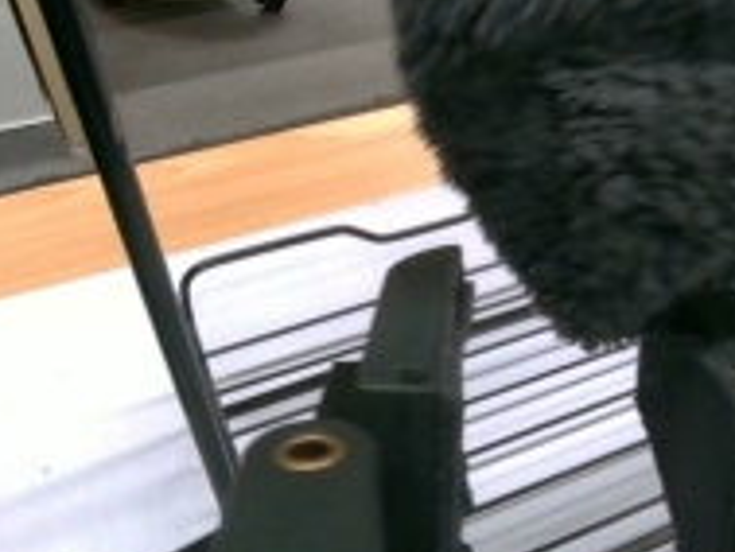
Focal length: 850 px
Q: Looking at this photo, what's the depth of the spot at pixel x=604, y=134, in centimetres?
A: 10.2 cm
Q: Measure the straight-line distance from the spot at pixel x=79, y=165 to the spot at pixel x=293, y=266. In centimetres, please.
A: 116.2 cm
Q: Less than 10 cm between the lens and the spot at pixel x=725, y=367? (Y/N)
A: Y
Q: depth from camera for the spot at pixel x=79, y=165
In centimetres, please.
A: 143.1 cm
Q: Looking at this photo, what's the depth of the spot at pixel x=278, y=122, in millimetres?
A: 1481 mm
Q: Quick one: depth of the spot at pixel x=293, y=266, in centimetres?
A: 36.6 cm
